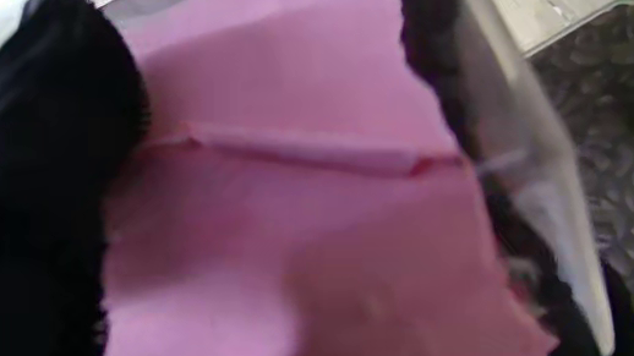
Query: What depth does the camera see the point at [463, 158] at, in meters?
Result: about 0.089 m
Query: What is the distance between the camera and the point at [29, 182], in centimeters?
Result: about 6.4 cm
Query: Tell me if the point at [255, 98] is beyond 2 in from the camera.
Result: yes
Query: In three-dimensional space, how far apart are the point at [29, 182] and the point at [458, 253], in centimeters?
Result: about 5.4 cm
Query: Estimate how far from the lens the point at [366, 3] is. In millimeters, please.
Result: about 95 mm
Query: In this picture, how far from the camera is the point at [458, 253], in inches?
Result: about 3.5 in
